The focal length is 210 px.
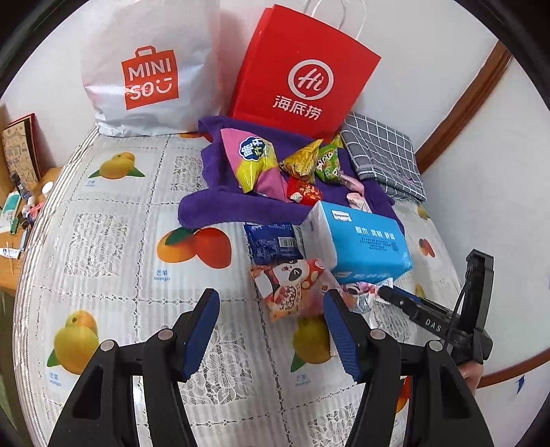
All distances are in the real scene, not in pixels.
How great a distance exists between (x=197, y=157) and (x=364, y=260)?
0.275 meters

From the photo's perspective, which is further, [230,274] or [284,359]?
[230,274]

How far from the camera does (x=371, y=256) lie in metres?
0.224

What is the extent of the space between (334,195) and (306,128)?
0.503 ft

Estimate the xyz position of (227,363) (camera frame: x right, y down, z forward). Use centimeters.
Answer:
(-3.9, 11.1, 16.3)

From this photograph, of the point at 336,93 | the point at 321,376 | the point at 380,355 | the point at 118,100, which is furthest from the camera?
the point at 336,93

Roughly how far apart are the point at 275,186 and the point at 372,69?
314 millimetres

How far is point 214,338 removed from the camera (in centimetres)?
17.4

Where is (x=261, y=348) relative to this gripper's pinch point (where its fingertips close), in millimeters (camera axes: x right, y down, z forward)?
(-9, 70, 52)

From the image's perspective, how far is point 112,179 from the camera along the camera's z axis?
0.219m

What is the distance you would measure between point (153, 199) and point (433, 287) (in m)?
0.518

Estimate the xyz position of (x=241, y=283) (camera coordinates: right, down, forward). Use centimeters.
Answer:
(-3.1, 4.7, 21.5)

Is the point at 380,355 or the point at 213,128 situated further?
the point at 213,128

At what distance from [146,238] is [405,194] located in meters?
0.574

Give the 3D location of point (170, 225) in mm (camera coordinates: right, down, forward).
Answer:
(-115, -16, 221)

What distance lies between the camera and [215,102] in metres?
0.309

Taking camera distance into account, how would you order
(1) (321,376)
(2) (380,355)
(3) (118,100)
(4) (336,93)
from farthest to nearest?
(4) (336,93) > (3) (118,100) > (1) (321,376) > (2) (380,355)

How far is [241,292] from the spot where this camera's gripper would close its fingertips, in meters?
0.088

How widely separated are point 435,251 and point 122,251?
0.623m

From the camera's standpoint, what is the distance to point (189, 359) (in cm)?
6.3

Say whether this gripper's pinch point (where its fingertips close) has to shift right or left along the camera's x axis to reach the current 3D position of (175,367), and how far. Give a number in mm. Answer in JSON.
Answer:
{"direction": "left", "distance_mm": 32}

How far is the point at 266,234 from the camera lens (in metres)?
0.240

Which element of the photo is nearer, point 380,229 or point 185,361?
point 185,361

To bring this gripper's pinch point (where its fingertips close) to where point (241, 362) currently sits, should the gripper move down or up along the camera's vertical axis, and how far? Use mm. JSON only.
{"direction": "down", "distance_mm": 78}

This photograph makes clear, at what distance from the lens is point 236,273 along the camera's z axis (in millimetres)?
220

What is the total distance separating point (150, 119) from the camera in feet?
0.870

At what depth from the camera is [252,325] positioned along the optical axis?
19.4 centimetres
